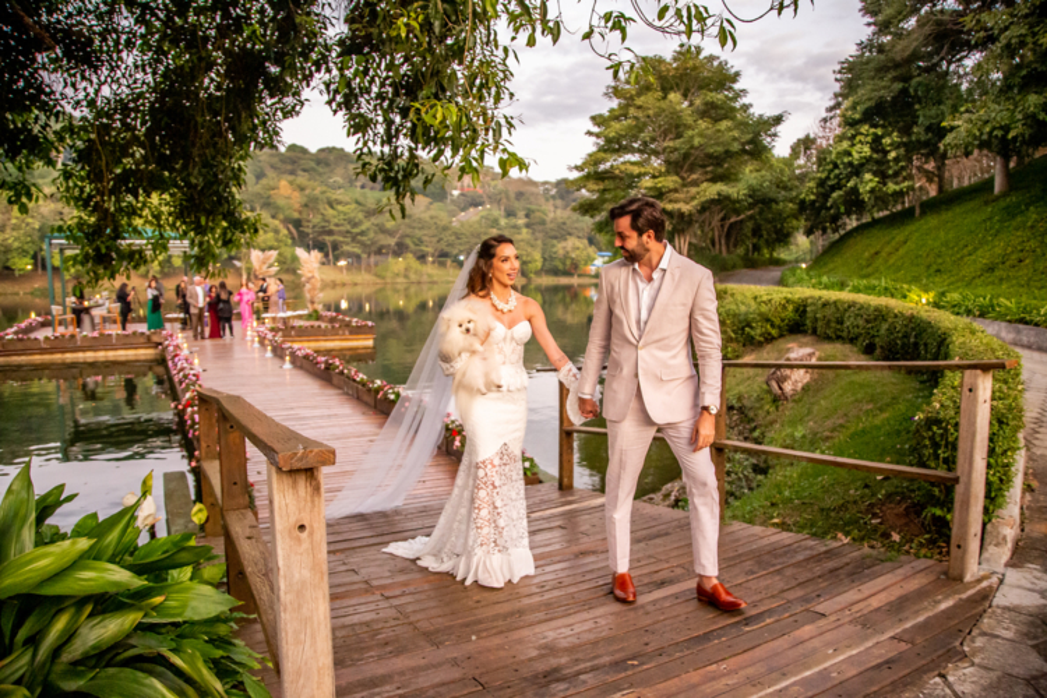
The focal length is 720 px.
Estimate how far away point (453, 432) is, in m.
7.078
